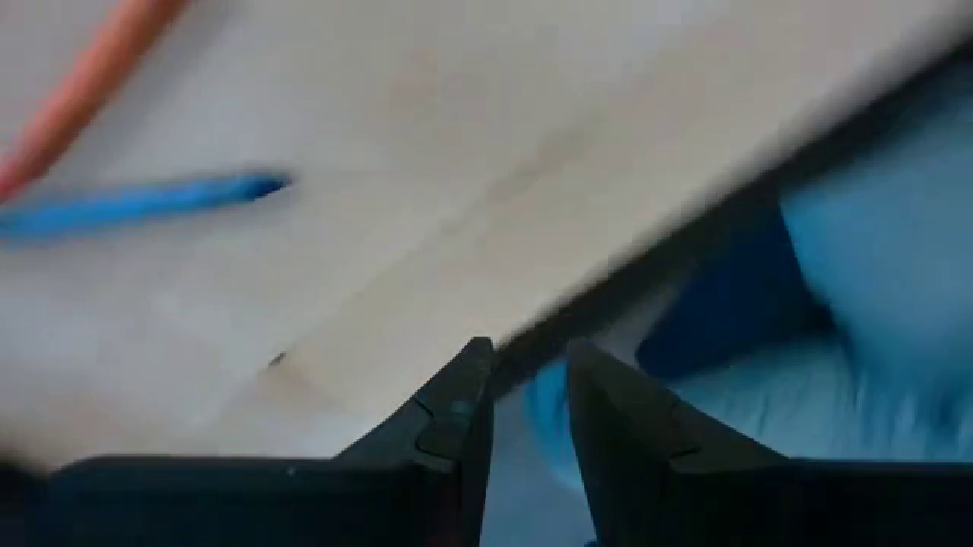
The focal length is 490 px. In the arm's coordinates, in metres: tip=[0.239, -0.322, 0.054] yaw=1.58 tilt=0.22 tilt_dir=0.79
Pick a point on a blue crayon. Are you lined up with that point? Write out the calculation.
Blue crayon: at (145, 205)
Spot straight below the gripper: (489, 240)
Offset right in the picture ≈ -0.104 m
Offset up in the picture ≈ 0.019 m
Picture right, in the arm's axes = (cos(yaw), sin(yaw)) = (cos(1.58), sin(1.58)) = (-0.009, 1.000)
Picture up, in the arm's axes = (-sin(yaw), cos(yaw)) = (-1.000, -0.009)
Move = offset right × picture right + offset up × picture up = -0.104 × (-0.009, 1.000) + 0.019 × (-1.000, -0.009) = (-0.018, -0.104) m
Goal = tip + move = (0.239, -0.322) + (-0.018, -0.104) = (0.221, -0.426) m
Distance to move = √((-0.018)² + (-0.104)²) = 0.106 m
Lined up (within 0.02 m)? 0.106 ≥ 0.02, so no
